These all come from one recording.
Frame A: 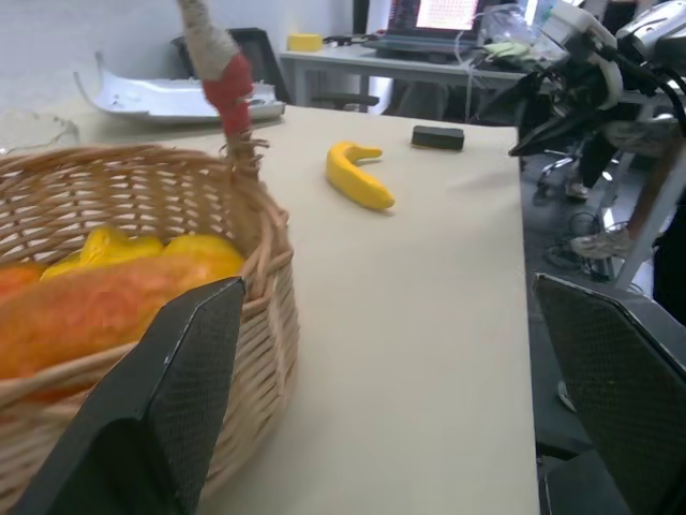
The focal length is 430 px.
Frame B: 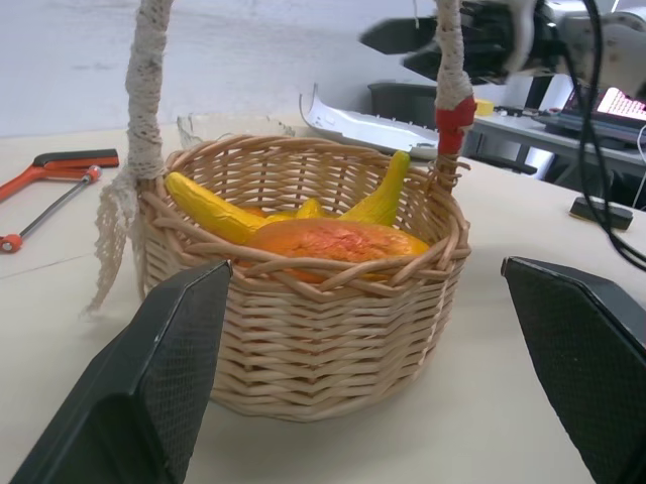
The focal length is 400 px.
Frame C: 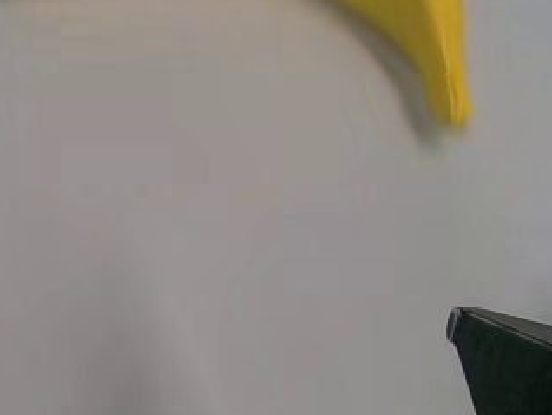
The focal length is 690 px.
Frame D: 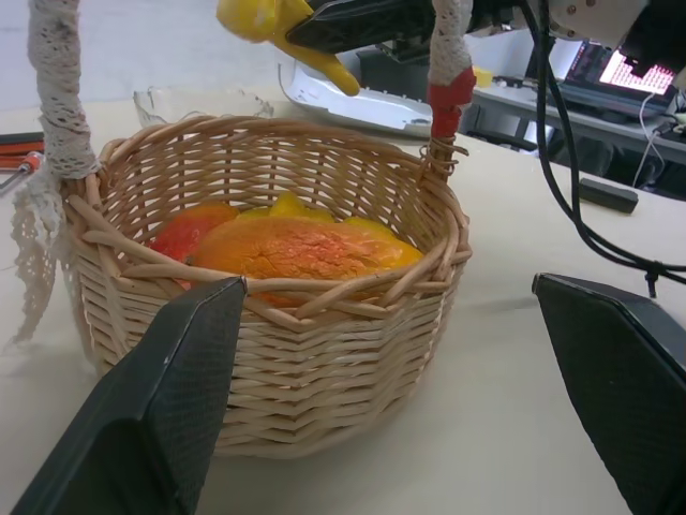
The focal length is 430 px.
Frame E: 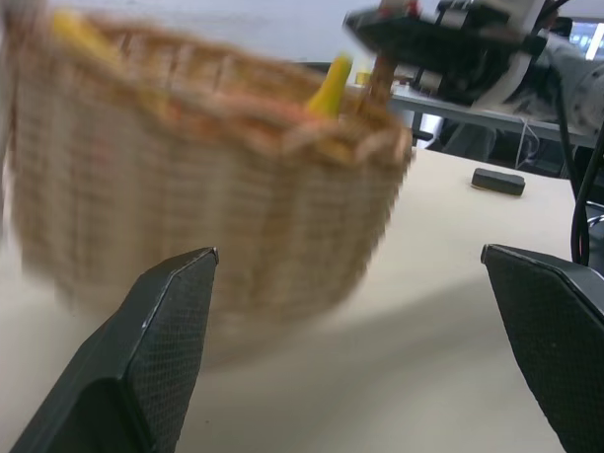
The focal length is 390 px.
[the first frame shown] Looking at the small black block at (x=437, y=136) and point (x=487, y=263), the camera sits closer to point (x=487, y=263).
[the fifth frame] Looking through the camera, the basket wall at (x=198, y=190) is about 14 centimeters away.
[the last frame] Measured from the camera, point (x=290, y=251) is 17 centimeters away.
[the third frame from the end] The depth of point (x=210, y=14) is 23 centimeters.
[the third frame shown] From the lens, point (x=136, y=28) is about 22 centimeters away.
